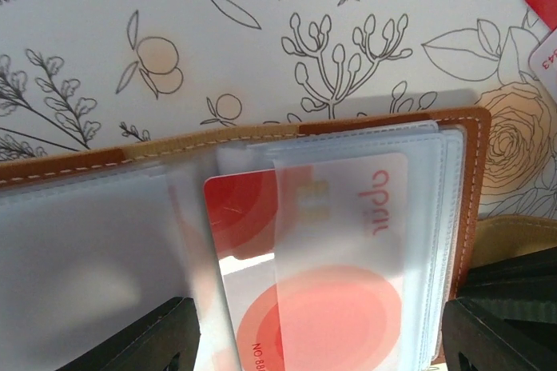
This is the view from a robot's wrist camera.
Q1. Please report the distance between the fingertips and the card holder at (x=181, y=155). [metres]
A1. That's about 0.06 m.

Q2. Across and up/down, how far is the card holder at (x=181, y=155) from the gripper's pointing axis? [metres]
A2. The gripper should go 0.04 m left and 0.04 m up.

